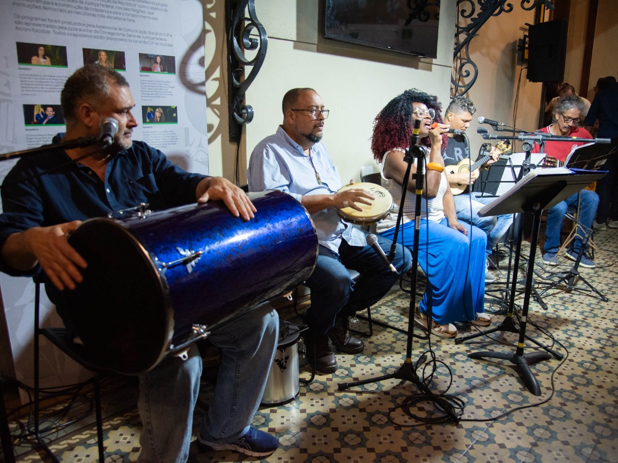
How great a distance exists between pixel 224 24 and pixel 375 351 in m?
2.04

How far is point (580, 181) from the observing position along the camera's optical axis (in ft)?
7.21

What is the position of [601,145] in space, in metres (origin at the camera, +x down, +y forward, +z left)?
(-0.69, 3.69, -2.35)

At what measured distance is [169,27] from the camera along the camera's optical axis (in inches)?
88.3

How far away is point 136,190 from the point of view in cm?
174

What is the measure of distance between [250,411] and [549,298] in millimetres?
2662

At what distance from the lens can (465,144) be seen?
4.06m

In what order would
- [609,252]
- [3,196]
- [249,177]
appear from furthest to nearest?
[609,252] > [249,177] > [3,196]

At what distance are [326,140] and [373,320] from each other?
4.29ft

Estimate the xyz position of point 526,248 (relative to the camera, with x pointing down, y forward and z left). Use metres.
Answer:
(0.17, 4.68, -2.22)

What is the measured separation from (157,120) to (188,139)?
0.62 ft

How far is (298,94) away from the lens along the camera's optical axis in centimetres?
248

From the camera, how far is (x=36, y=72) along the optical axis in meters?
1.88

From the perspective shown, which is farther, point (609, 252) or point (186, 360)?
point (609, 252)

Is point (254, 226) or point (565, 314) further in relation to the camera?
point (565, 314)

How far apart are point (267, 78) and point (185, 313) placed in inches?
77.5

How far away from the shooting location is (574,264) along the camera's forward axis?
3.88m

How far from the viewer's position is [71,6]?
1919 mm

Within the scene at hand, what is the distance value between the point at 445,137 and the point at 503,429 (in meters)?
2.28

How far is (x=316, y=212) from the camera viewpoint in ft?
7.54

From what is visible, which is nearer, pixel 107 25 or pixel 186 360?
pixel 186 360

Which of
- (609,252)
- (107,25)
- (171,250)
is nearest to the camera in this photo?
(171,250)

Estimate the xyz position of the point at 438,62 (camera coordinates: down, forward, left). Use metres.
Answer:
(-1.60, 4.34, -1.22)
